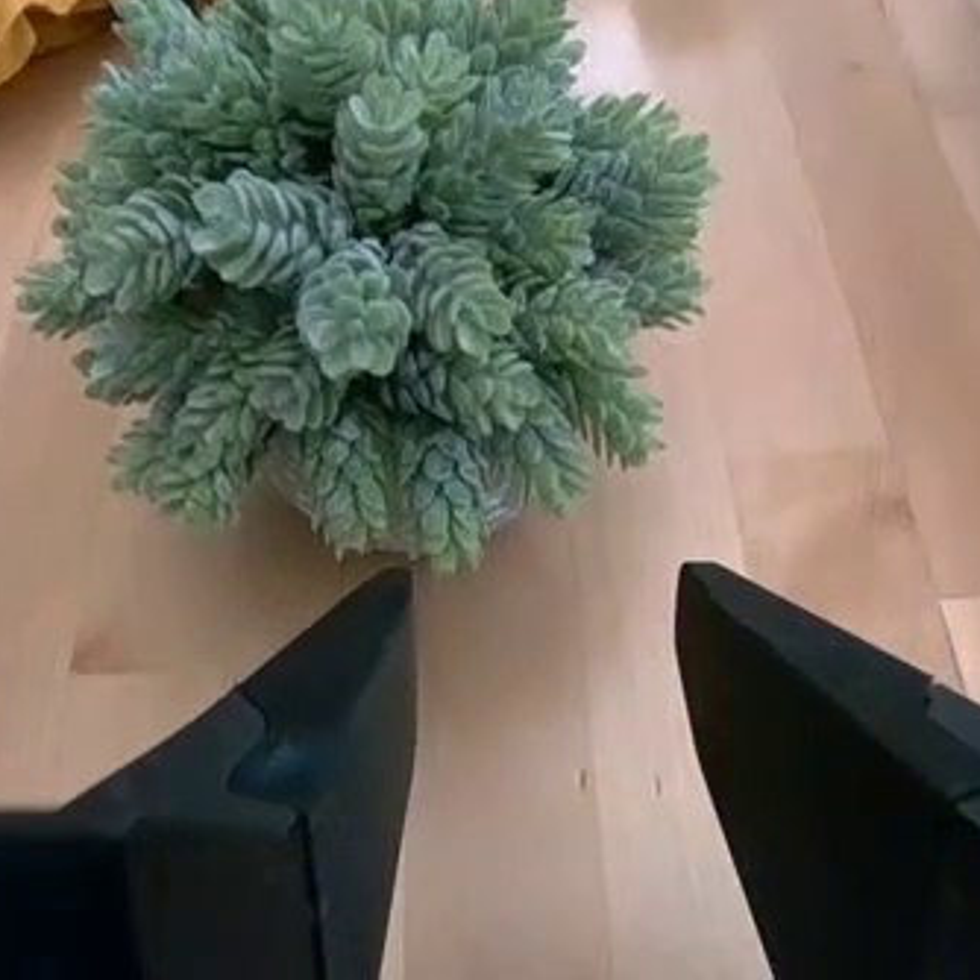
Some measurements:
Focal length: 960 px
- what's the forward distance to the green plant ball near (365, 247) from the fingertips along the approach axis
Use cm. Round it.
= 8
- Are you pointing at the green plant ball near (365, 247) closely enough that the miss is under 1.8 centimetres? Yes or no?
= no
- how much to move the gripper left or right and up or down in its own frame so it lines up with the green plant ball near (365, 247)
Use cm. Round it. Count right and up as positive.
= -3, 3
